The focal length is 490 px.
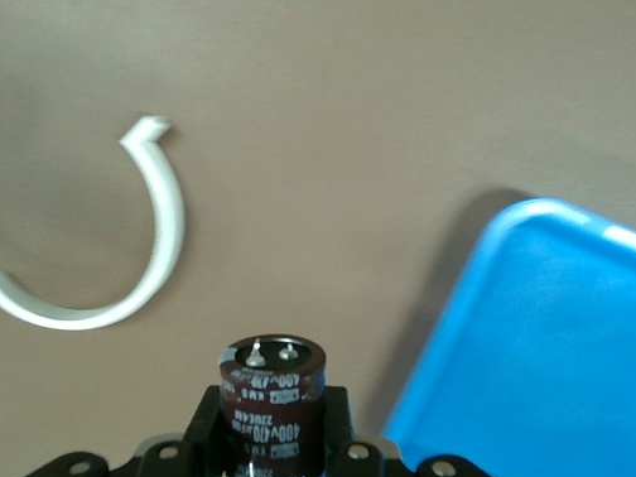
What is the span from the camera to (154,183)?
326 mm

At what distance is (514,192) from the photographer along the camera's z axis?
0.348 metres

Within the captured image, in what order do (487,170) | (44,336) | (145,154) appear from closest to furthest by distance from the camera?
1. (145,154)
2. (487,170)
3. (44,336)

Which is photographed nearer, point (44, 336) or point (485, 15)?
point (485, 15)

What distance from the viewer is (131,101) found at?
1.114ft

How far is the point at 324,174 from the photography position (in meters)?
0.348

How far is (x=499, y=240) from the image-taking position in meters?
0.322

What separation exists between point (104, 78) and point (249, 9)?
11.2 cm

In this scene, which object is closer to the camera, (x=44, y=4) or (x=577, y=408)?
(x=44, y=4)

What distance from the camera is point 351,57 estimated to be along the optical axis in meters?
0.332

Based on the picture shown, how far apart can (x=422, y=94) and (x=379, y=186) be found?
0.068 metres

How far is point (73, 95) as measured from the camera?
0.339 metres

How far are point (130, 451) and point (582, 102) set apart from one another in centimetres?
43.2

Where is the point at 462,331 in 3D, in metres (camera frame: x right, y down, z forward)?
(0.107, 0.069, 0.365)

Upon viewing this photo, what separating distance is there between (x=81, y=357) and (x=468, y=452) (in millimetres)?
316

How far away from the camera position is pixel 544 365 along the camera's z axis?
0.370 meters

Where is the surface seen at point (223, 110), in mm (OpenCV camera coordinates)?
(-66, -89, 340)

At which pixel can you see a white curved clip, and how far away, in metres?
[169,223], 0.334 metres
